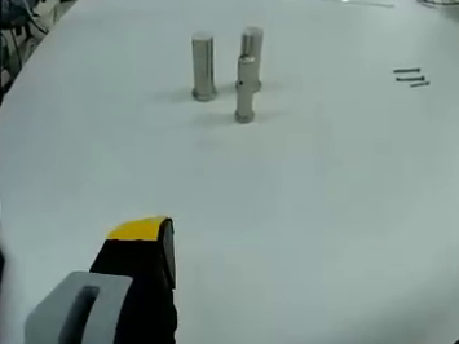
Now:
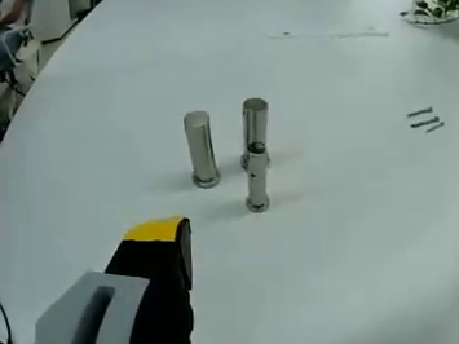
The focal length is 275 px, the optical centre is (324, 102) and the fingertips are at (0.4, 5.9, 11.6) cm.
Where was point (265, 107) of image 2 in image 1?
[261, 35]
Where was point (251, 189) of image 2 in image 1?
[239, 102]
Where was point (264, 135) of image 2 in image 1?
[258, 54]
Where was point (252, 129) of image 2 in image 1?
[248, 50]
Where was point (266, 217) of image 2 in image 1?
[251, 128]
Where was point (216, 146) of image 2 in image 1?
[216, 68]
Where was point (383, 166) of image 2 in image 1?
[362, 105]
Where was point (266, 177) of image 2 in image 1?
[253, 95]
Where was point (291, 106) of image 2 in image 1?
[288, 49]
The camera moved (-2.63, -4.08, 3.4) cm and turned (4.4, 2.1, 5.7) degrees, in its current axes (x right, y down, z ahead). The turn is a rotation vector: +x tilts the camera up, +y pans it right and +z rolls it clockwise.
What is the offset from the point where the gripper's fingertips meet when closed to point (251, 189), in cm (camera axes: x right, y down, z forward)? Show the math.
In image 1: (239, 102)
Lens distortion: too large to triangulate
Depth ≈ 18.7 cm
Right of the camera ≈ -5.3 cm
Down from the camera ≈ 6.3 cm
Offset = (right, down, depth) - fingertips = (-5.3, 6.3, 18.7) - (0.4, 5.9, 11.6) = (-5.7, 0.4, 7.1) cm
Is that point where the fingertips would close? no
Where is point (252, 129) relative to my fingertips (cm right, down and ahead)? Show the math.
In image 1: (248, 50)
Lens distortion: small
With the camera's turn undone = (248, 50) rotated by (-4.4, -2.1, -5.7) degrees = (234, 79)
Parallax in y = 79 - 129 = -50 px
Pixels from centre = 79 - 102 = -23 px
Depth = (focal length · move down - pixels from centre · move ahead) / parallax = (275 · (-4.08) - (-23) · 3.4) / (-50) = (-1122 - (-78.2)) / (-50) = -1043.8 / (-50) = 20.9 cm
Right of the camera ≈ -5.6 cm
Down from the camera ≈ 2.1 cm
Offset = (right, down, depth) - fingertips = (-5.6, 2.1, 20.9) - (0.4, 5.9, 11.6) = (-6.0, -3.8, 9.3) cm
Is that point where the fingertips would close? no
